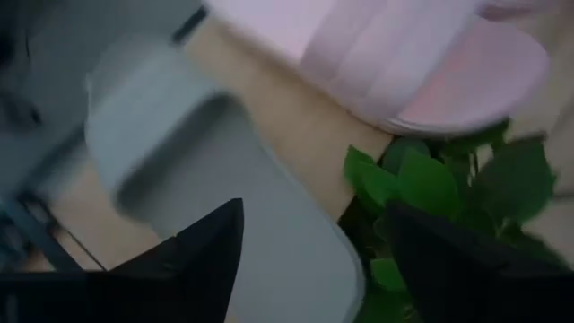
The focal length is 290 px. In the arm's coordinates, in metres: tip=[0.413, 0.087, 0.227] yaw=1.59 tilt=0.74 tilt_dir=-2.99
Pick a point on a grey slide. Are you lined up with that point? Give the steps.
Grey slide: at (171, 153)
Spot straight below the gripper: (321, 241)
Gap right in the picture ≈ -0.098 m
Gap up in the picture ≈ 0.056 m
Picture right, in the arm's axes = (cos(yaw), sin(yaw)) = (cos(1.59), sin(1.59)) = (-0.019, 1.000)
Picture up, in the arm's axes = (-sin(yaw), cos(yaw)) = (-1.000, -0.019)
Move = gap right · picture right + gap up · picture up = -0.098 · (-0.019, 1.000) + 0.056 · (-1.000, -0.019) = (-0.054, -0.099) m
Target = tip + move = (0.413, 0.087) + (-0.054, -0.099) = (0.359, -0.012) m
Length of the move = √((-0.054)² + (-0.099)²) = 0.113 m
Lined up (within 0.02 m)? 0.113 ≥ 0.02, so no
